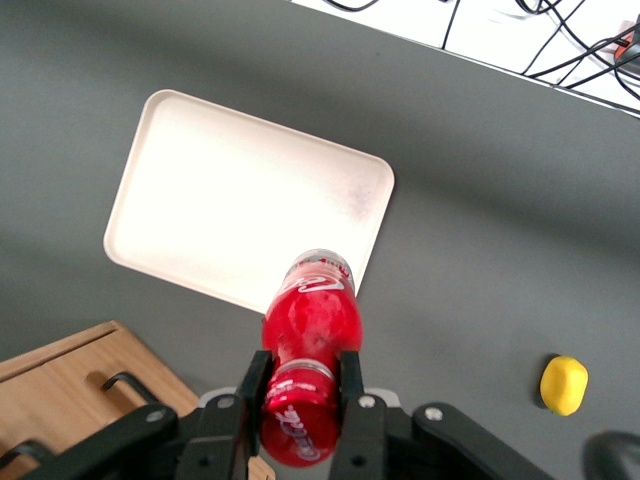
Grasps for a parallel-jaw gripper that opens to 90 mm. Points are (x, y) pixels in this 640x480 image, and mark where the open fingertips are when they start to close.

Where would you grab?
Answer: [[531, 375], [588, 390]]

